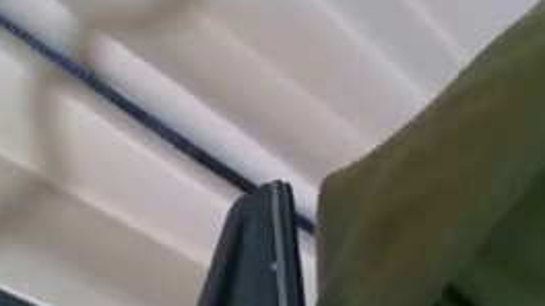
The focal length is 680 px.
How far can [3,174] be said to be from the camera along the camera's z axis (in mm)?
648

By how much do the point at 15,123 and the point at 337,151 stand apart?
1.149 ft

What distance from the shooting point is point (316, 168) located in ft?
2.459

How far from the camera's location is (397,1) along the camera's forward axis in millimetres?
744

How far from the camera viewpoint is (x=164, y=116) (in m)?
0.635

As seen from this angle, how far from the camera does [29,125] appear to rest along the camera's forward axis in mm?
611

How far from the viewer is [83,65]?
586 millimetres

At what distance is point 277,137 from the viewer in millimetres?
711

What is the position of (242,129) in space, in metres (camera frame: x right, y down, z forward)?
(-0.031, -0.022, 0.670)

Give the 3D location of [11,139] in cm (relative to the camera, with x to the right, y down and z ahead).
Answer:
(-24.7, -1.2, 63.3)

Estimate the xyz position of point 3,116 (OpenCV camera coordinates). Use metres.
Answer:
(-0.242, -0.032, 0.602)

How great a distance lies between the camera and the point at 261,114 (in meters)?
0.703

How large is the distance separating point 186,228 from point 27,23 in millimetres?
280

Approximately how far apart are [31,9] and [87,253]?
0.264 m

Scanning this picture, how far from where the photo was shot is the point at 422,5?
761mm
